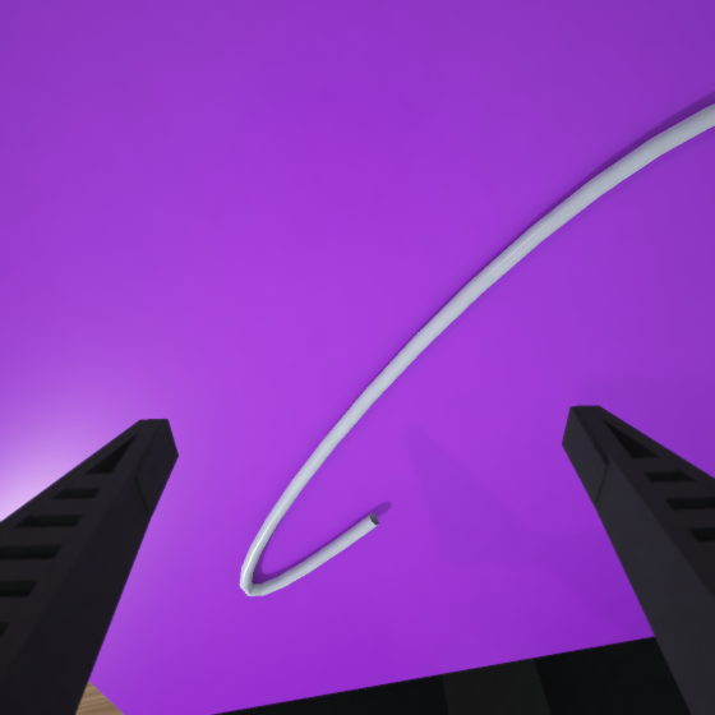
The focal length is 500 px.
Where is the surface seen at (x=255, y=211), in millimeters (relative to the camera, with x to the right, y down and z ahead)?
(-35, -50, 173)

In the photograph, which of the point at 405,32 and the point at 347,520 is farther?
the point at 347,520

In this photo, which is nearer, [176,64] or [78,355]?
[176,64]

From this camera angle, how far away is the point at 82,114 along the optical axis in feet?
0.52

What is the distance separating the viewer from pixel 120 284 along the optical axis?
18.6 cm

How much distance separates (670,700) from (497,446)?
49.8cm

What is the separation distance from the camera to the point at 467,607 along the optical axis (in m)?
0.29

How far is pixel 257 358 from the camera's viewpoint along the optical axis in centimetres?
20.2

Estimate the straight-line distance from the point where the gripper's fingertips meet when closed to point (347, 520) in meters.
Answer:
0.16

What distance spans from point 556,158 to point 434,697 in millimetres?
623

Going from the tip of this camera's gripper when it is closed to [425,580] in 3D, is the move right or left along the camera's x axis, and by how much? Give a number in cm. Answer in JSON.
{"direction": "right", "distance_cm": 3.5}

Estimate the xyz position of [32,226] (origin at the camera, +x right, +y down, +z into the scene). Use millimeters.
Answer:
(-113, -45, 175)

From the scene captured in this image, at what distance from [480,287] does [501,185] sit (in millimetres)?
35

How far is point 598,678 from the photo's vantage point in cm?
55.2

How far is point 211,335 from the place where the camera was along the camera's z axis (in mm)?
197

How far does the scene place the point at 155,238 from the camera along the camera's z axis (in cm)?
17.7

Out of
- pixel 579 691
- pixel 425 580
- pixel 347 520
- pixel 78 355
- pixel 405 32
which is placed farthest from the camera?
pixel 579 691

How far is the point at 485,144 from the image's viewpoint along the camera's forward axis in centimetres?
16.4

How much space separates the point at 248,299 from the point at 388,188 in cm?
6.6

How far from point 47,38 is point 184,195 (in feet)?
0.18

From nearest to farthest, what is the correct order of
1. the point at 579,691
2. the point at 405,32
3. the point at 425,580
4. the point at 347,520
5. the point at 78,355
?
the point at 405,32 → the point at 78,355 → the point at 347,520 → the point at 425,580 → the point at 579,691

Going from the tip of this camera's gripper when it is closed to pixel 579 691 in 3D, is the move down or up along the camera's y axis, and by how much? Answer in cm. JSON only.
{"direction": "down", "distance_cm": 34.8}

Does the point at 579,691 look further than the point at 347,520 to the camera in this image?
Yes

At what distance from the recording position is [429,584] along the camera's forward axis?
10.87 inches

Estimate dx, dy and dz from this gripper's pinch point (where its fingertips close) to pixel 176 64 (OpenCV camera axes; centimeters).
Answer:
(-5.6, -10.3, 5.0)

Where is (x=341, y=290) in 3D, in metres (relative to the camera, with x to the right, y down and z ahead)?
(-0.006, -0.025, 0.188)

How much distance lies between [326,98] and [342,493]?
0.552ft
